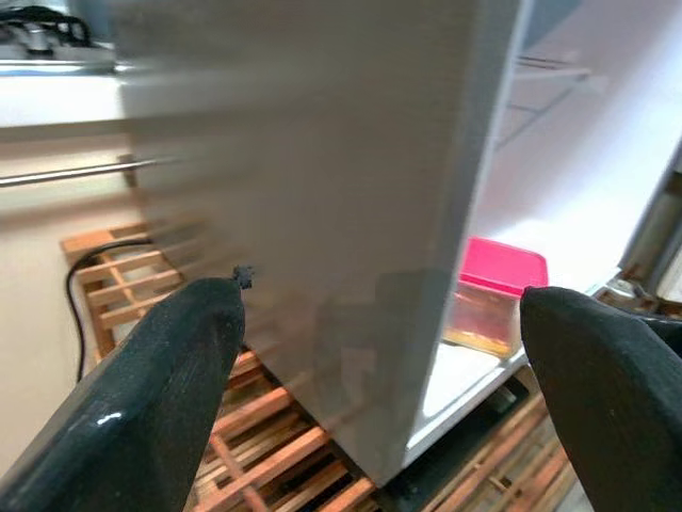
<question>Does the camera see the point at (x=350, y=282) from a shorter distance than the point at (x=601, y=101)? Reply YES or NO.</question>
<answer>YES</answer>
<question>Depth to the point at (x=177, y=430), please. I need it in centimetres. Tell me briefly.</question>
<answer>Close to 6.5 centimetres.</answer>
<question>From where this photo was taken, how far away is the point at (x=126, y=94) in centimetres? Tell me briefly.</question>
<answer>About 41.7 centimetres from the camera.</answer>
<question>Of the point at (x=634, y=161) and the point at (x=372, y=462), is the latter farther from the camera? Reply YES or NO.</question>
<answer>NO</answer>
